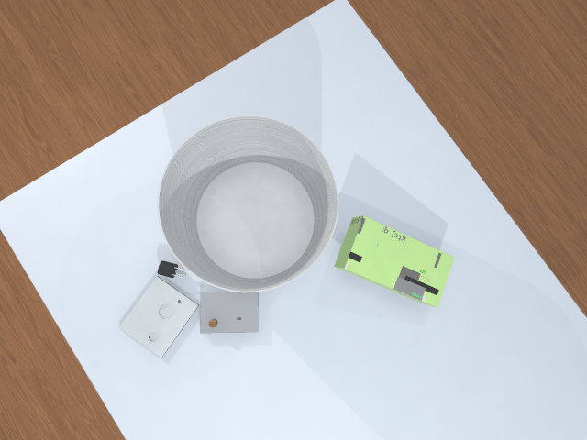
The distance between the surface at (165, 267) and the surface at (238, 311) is 15 centimetres.
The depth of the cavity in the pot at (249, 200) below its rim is 17 centimetres.
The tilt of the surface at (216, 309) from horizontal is 0 deg.
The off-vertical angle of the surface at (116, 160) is 90 deg.
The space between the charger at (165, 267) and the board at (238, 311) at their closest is 4 centimetres.
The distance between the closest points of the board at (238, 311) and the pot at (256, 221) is 2 centimetres.
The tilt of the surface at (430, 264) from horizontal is 13 deg.
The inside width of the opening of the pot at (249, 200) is 24 centimetres.
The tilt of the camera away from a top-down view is 9 deg.
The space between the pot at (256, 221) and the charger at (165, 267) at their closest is 4 centimetres.
